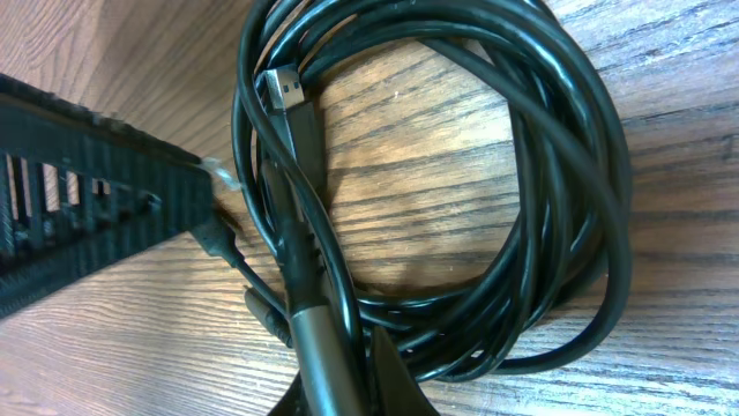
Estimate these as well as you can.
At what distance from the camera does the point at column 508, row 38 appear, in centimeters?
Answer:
~8.7cm
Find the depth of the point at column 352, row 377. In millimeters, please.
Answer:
~69mm
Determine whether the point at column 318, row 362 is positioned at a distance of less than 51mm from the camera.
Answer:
No
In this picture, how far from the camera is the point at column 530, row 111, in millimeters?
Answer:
~84mm
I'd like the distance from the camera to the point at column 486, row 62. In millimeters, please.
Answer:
~93mm
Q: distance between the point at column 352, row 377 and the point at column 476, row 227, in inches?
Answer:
~2.4in
